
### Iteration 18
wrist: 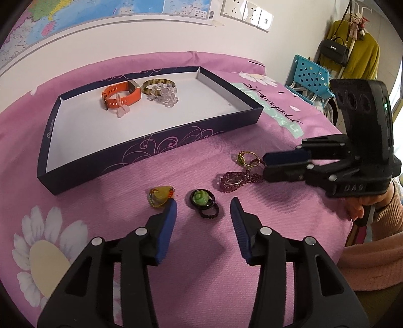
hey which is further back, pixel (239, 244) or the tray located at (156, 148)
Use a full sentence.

From the camera's viewpoint, the farther of pixel (239, 244) and the tray located at (156, 148) is the tray located at (156, 148).

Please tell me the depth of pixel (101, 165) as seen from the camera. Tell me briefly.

The camera is separated from pixel (101, 165) by 4.6 in.

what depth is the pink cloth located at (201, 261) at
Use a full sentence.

The pink cloth located at (201, 261) has a depth from the camera of 3.8 in.


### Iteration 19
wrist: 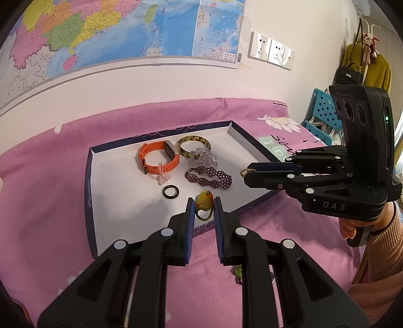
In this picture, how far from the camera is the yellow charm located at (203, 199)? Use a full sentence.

The yellow charm located at (203, 199) appears at a camera distance of 4.7 in.

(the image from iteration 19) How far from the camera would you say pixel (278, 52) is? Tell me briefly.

The range from the camera to pixel (278, 52) is 14.3 in.

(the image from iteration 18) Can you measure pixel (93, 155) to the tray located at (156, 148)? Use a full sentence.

The real-world distance between pixel (93, 155) and the tray located at (156, 148) is approximately 2.5 in.


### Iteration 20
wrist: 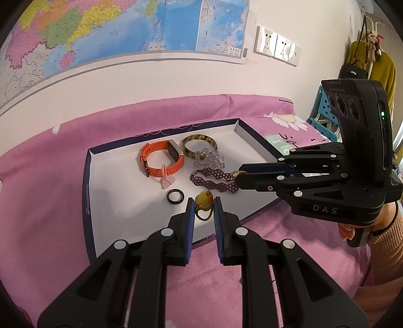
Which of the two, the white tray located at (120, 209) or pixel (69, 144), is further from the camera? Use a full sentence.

Between pixel (69, 144) and the white tray located at (120, 209), the one that lies farther from the camera is pixel (69, 144).

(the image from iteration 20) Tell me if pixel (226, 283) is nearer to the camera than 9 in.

yes

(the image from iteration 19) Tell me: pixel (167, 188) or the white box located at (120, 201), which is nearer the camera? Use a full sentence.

Looking at pixel (167, 188) and the white box located at (120, 201), what sits nearer the lens is the white box located at (120, 201).

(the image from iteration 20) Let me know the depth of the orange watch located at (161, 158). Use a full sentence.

Looking through the camera, the orange watch located at (161, 158) is about 9.1 in away.

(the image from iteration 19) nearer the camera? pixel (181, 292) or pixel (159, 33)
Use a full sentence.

Of pixel (181, 292) and pixel (159, 33), the camera is closer to pixel (181, 292).

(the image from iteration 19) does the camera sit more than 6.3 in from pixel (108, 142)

yes

